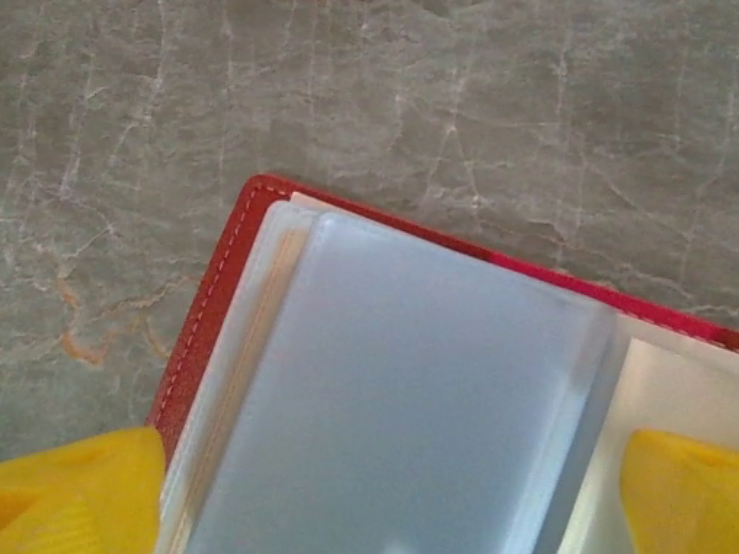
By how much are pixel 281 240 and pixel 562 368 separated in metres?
0.07

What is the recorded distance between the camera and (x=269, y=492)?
0.405ft

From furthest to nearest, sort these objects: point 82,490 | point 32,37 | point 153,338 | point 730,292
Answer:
point 32,37 → point 153,338 → point 730,292 → point 82,490

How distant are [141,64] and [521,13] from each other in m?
0.10

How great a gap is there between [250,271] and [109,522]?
62mm

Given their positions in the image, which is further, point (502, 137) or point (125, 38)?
point (125, 38)

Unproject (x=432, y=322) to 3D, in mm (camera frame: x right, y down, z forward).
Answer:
(13, 9, 118)

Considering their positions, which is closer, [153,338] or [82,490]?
[82,490]

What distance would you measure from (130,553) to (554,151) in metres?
0.10

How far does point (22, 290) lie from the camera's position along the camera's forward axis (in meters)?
0.15

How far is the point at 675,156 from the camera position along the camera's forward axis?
4.35 inches

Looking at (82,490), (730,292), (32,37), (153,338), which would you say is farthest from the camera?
(32,37)

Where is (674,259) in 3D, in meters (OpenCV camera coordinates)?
(0.060, -0.003, 0.109)

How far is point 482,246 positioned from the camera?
0.12 m

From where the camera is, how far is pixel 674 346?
10.6 centimetres

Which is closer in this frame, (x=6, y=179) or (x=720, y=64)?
(x=720, y=64)

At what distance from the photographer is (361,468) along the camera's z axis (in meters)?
0.12

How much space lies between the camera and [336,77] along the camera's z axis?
13.3cm

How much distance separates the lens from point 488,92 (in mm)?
122

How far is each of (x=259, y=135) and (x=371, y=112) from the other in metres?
0.03

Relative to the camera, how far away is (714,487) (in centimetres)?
7.0

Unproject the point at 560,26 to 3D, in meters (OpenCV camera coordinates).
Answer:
(0.042, -0.055, 0.119)

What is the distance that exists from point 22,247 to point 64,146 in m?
0.03
